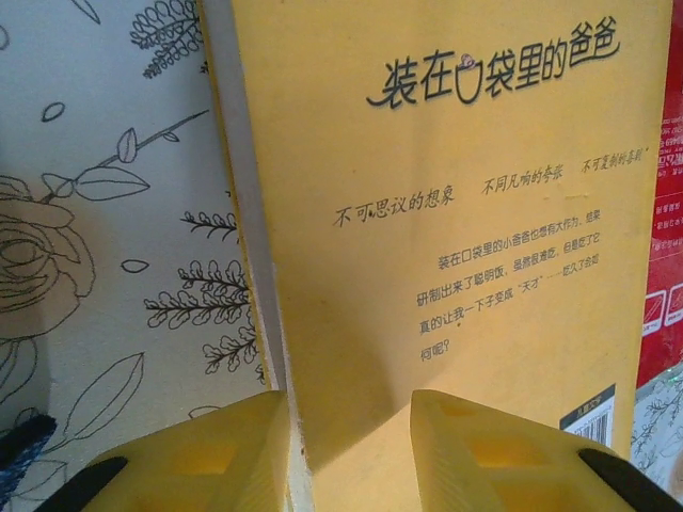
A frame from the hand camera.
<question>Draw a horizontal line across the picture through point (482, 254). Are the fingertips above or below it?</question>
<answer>below</answer>
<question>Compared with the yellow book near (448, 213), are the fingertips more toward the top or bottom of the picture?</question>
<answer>bottom</answer>
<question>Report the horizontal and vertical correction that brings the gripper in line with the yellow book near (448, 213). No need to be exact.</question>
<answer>right 2 centimeters, up 4 centimeters</answer>
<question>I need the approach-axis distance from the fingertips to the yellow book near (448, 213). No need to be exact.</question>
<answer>2 centimeters</answer>
